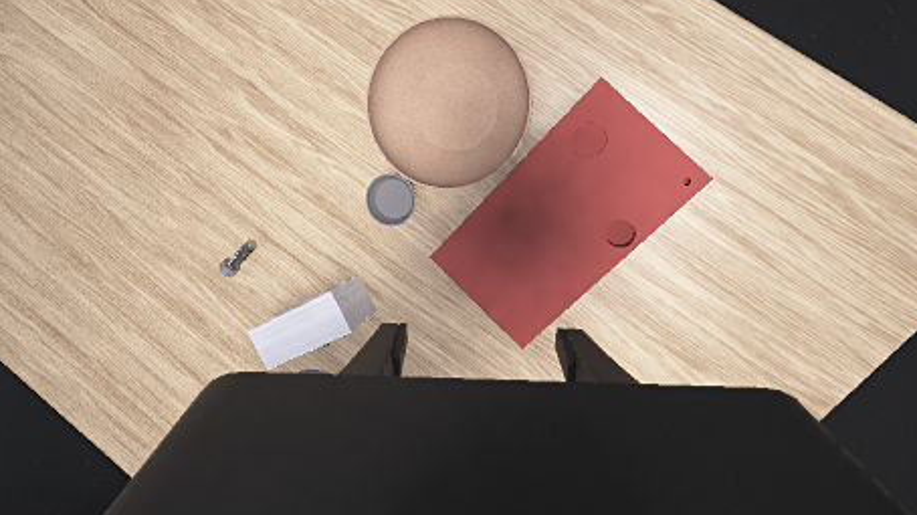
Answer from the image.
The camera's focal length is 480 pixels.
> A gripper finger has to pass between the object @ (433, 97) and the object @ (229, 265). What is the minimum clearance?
~184 millimeters.
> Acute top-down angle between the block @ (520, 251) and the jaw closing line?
~49°.
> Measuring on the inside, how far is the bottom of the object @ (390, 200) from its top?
~9 millimeters.
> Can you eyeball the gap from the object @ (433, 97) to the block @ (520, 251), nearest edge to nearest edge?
~9 millimeters.
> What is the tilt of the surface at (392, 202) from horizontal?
~0°.
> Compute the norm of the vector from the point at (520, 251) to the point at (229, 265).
~305 millimeters.
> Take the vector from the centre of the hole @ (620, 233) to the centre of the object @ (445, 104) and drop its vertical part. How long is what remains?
~178 millimeters.
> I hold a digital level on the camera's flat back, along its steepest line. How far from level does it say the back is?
~19°.
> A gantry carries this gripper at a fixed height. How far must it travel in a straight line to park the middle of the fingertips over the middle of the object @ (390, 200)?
~137 millimeters.
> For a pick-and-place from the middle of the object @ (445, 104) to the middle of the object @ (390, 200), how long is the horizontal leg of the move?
~104 millimeters.
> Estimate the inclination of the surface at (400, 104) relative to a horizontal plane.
~34°.
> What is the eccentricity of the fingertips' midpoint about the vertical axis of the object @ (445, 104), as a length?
~118 millimeters.
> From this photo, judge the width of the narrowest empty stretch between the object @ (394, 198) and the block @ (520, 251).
~39 millimeters.
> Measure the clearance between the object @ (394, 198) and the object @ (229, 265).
~135 millimeters.
